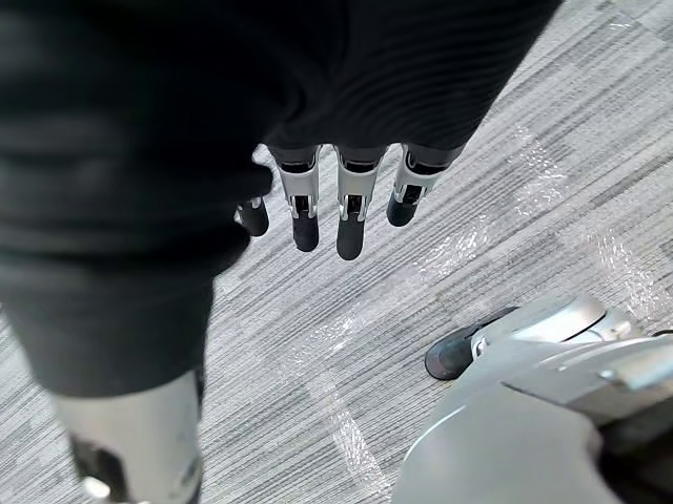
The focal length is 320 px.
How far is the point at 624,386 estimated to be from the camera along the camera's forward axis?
11.8 centimetres

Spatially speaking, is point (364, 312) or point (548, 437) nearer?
point (548, 437)

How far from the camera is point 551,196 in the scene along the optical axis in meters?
0.506

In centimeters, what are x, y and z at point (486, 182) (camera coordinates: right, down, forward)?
(27.1, -14.1, 54.3)

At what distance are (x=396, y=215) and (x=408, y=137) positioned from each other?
0.287 feet

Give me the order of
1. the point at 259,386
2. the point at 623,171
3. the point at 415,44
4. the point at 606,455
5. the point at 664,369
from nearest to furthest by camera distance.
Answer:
the point at 415,44
the point at 606,455
the point at 664,369
the point at 623,171
the point at 259,386

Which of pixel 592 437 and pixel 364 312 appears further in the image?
pixel 364 312

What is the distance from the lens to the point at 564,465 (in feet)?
0.328

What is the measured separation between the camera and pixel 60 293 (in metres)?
0.045

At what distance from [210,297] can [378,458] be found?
599 millimetres

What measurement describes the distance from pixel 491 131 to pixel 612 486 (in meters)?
0.584

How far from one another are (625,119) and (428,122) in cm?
62.9

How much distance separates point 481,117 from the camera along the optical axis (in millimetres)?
83

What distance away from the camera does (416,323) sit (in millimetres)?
552

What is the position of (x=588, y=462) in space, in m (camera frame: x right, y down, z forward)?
(0.081, 0.062, 0.097)

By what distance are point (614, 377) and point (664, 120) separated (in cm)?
58.3

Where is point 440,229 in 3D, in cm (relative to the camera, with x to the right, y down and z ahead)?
(19.7, -6.1, 55.9)

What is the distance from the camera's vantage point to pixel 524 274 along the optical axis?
1.656 feet

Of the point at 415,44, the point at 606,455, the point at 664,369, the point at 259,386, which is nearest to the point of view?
the point at 415,44

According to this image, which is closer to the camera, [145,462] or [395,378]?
[145,462]

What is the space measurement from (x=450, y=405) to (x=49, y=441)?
1.147 metres

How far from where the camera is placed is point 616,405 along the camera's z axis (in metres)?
0.111

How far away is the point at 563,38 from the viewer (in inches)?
20.89
